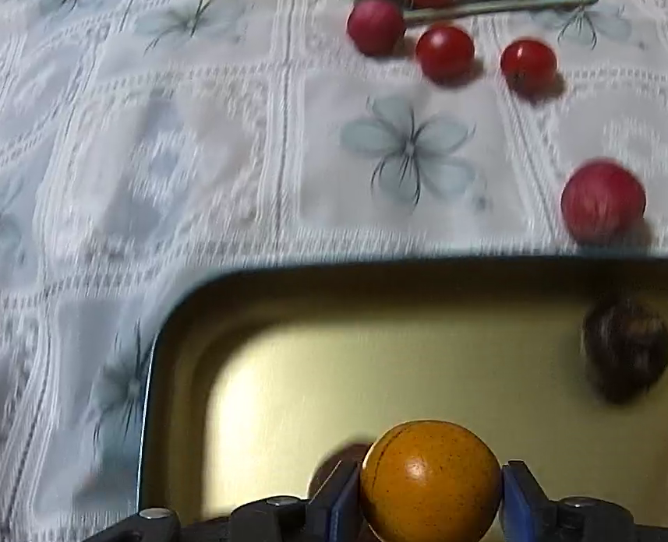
farther from camera: the spot at pixel (88,45) than the spot at pixel (90,269)?
=> Yes
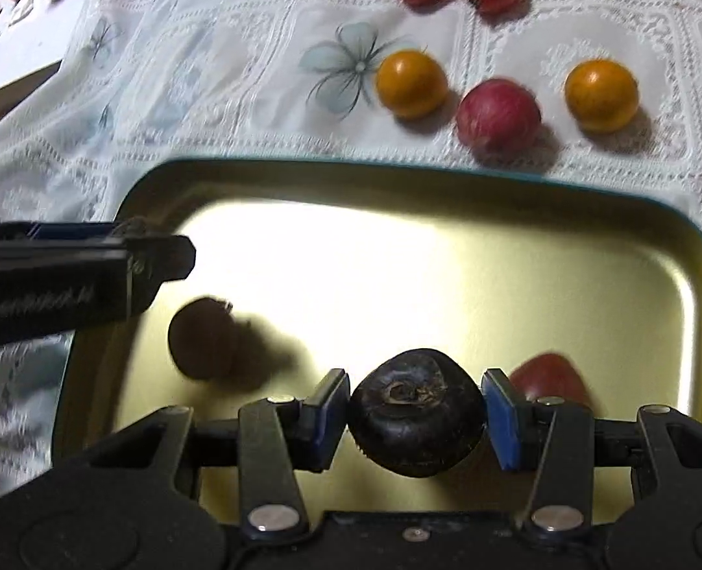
farther from camera: the spot at pixel (157,315) than the spot at pixel (579,279)?
=> Yes
